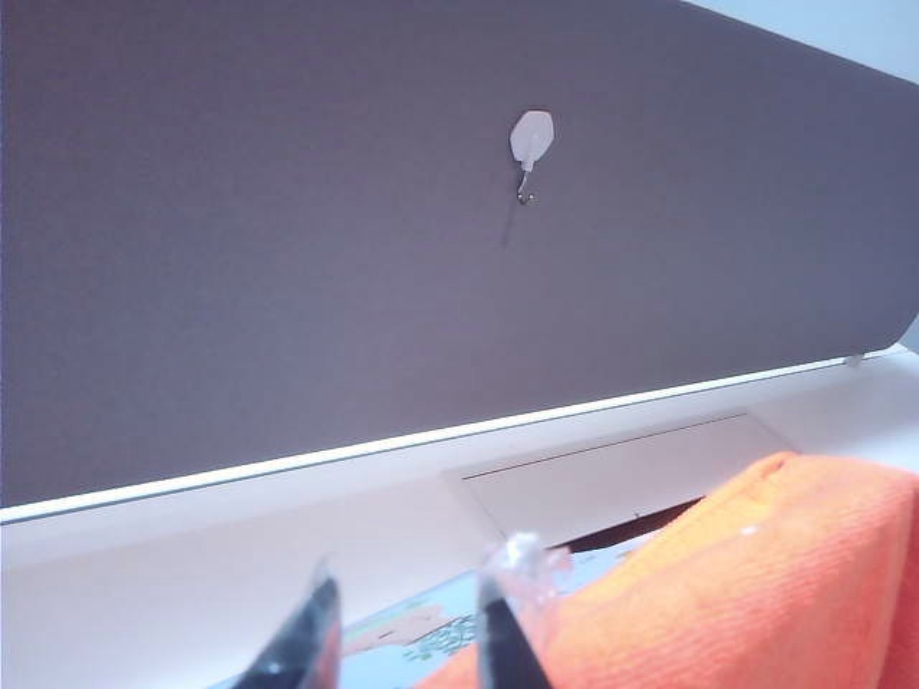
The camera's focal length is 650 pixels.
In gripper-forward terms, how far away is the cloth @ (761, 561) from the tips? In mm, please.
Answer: 51 millimeters
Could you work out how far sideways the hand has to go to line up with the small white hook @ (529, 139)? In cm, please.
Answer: Right: 4.0 centimeters
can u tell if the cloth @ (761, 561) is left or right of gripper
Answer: Right
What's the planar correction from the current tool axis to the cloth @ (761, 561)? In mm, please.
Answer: Right: 80 millimeters; down: 45 millimeters
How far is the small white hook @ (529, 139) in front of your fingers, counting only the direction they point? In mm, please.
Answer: 339 millimeters
